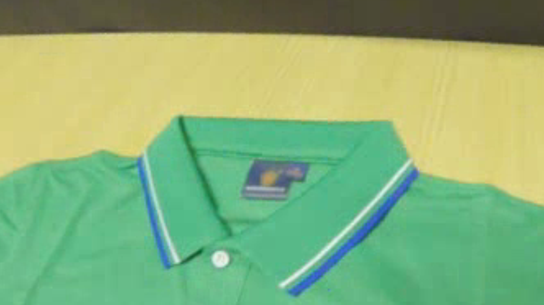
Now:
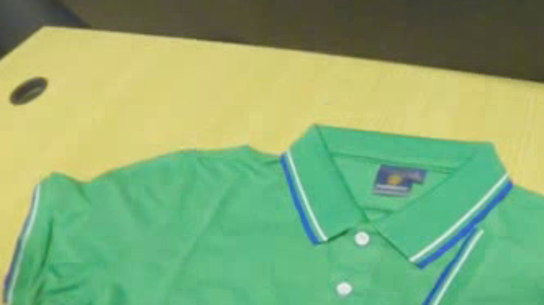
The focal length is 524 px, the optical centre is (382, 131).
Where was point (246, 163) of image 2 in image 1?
[101, 171]
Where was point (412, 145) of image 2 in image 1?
[291, 131]
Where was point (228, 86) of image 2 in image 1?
[98, 82]
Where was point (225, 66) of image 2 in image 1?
[98, 60]
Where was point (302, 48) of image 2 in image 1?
[179, 30]
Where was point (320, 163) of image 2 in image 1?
[180, 164]
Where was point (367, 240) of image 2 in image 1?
[227, 260]
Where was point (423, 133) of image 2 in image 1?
[309, 116]
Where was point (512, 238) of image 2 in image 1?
[422, 244]
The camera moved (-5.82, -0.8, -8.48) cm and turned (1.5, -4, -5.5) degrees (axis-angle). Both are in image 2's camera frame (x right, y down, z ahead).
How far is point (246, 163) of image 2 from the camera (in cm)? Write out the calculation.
In image 1: (101, 171)
Lens distortion: too large to triangulate
Estimated depth ≈ 41.8 cm
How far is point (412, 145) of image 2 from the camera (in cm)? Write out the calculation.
In image 1: (291, 131)
Lens distortion: small
Without the rotation = (291, 131) rotated by (-1.5, 4, 5.5) degrees = (328, 138)
Shift in x = 328 - 412 = -84 px
Pixels from centre = 328 - 382 = -54 px
Depth = (focal length · move right - pixels from centre · move ahead) / shift = (524 · (-5.82) - (-54) · (-8.48)) / (-84) = (-3049.68 - 457.92) / (-84) = -3507.6 / (-84) = 41.8 cm
